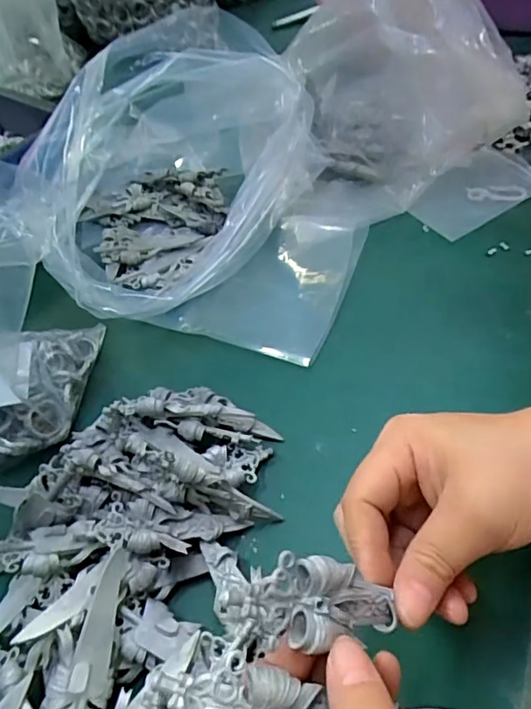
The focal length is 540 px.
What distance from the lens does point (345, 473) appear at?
0.339m

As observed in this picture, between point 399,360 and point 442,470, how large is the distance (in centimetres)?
17.0

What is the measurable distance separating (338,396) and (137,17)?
24.86 inches

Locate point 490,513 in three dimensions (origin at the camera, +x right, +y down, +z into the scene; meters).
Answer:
(0.088, 0.062, 0.211)

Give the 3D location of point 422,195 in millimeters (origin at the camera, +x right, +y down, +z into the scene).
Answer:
(141, -143, 484)

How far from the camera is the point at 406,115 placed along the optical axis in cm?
50.9

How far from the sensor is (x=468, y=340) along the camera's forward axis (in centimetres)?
39.1

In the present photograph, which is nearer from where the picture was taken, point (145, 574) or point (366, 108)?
point (145, 574)

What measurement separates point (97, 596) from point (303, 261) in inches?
11.59

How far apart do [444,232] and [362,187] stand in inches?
3.73

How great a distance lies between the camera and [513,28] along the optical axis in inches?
25.39

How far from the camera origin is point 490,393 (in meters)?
0.363

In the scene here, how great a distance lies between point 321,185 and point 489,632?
0.400 m

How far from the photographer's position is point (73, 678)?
0.248 meters

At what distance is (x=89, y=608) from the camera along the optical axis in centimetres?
26.7

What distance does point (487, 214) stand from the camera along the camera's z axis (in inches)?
18.53

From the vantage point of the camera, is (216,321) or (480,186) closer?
(216,321)

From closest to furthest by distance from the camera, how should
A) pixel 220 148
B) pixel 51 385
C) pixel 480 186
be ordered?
pixel 51 385
pixel 480 186
pixel 220 148

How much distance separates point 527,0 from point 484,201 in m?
0.317

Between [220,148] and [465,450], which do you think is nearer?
[465,450]

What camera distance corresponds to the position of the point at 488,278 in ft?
1.402

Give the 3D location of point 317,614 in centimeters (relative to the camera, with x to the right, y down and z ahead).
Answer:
(1.8, 9.0, 18.6)

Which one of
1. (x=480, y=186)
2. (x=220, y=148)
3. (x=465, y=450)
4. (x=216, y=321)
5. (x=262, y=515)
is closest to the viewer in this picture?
(x=465, y=450)
